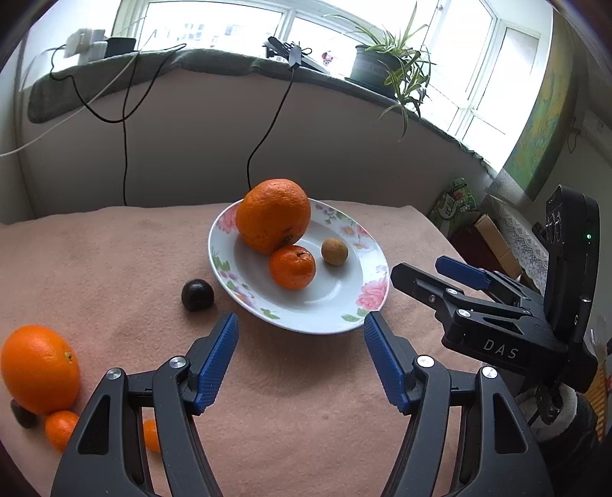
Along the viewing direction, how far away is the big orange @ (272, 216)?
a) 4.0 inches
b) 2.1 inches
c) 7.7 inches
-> c)
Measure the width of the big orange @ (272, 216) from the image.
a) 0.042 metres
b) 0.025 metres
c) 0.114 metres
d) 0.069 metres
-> d)
